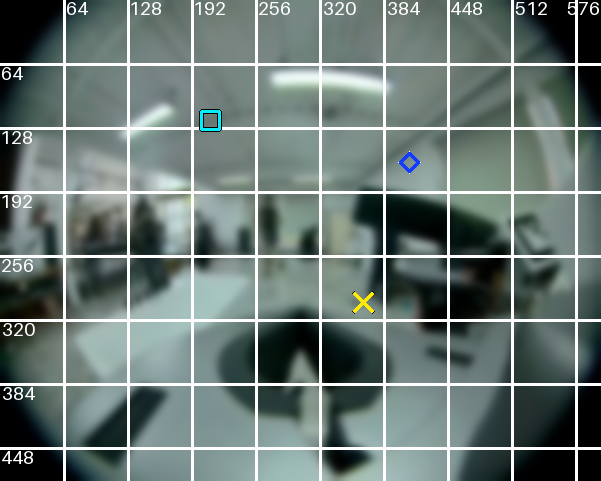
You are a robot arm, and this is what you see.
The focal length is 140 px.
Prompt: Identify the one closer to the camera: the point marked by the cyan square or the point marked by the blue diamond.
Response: The point marked by the cyan square

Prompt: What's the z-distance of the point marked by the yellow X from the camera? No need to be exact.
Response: 1.9 meters

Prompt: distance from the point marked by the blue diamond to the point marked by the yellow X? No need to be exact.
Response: 2.6 meters

